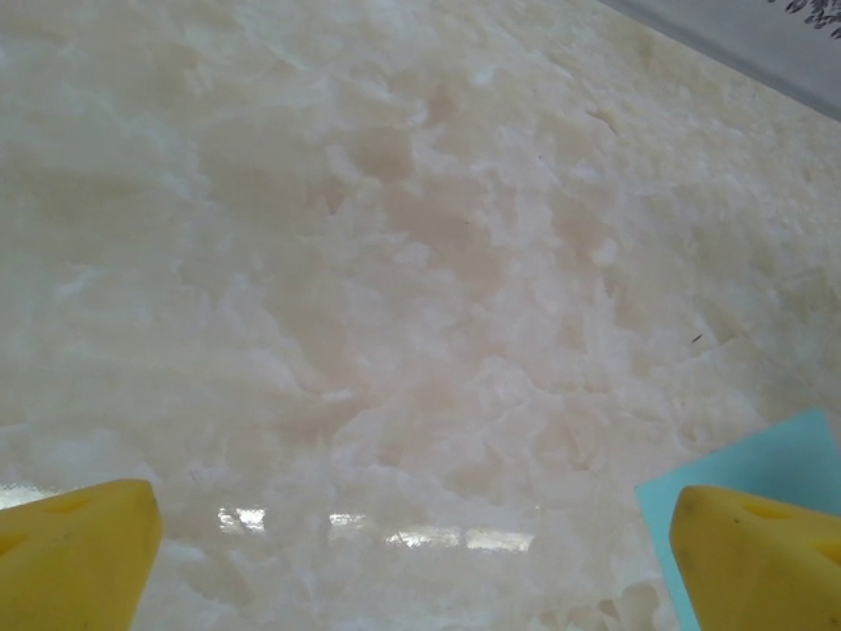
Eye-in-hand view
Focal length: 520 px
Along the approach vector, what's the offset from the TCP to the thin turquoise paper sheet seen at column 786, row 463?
Around 19.6 cm to go.
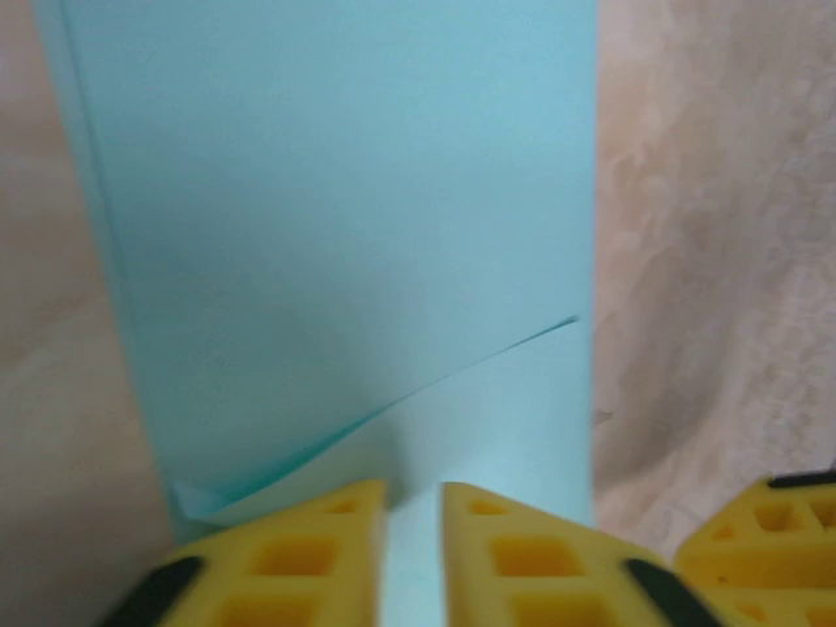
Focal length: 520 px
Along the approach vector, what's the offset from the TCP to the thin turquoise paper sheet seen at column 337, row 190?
Around 0.7 cm to go.
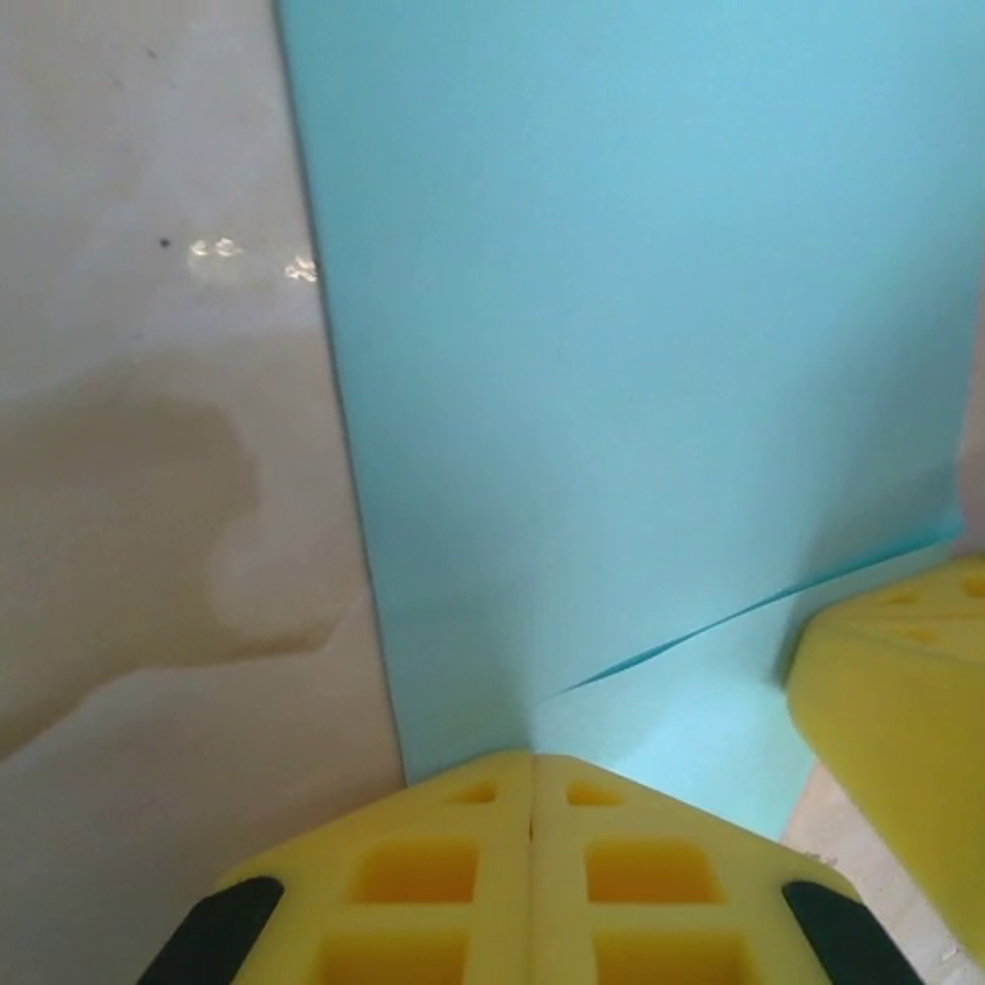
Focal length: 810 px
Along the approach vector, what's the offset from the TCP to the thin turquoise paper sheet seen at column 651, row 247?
Around 1.6 cm to go.
